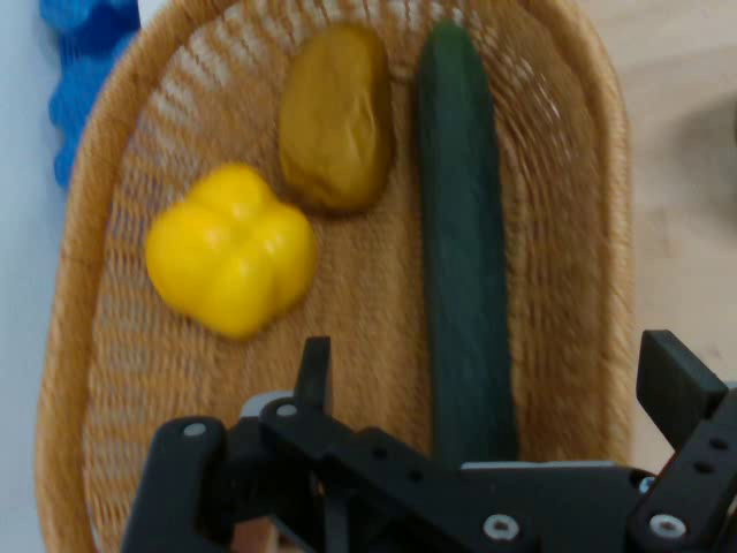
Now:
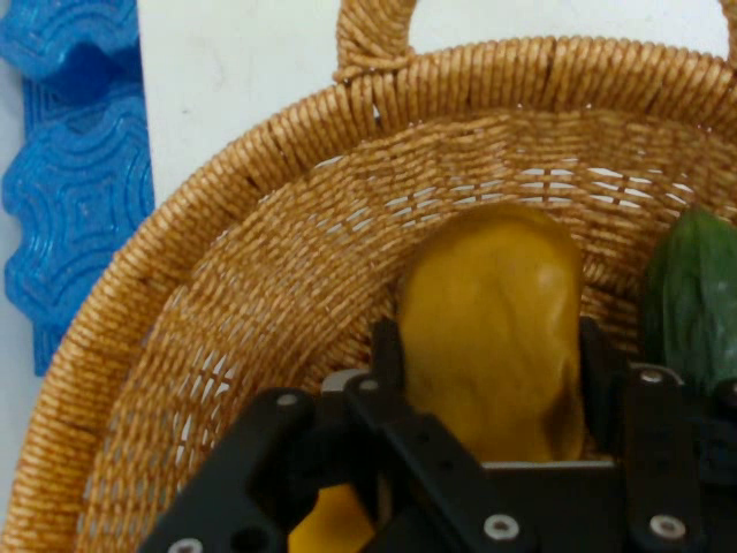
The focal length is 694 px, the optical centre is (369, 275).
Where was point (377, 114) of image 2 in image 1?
out of view
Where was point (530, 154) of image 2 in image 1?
out of view
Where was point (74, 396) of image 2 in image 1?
[101, 146]
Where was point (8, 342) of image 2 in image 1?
[59, 220]
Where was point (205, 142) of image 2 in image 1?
hidden
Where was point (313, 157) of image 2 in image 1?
[222, 2]
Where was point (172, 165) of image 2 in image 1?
hidden
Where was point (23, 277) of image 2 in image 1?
[67, 166]
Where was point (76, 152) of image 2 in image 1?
[99, 78]
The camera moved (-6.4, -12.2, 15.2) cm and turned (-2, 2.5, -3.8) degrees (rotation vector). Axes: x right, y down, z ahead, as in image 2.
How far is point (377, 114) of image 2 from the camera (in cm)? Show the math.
In image 1: out of view, so can't triangulate
Depth by eye: about 19.4 cm
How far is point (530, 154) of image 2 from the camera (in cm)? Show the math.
In image 1: out of view, so can't triangulate
Depth by eye: about 21.1 cm
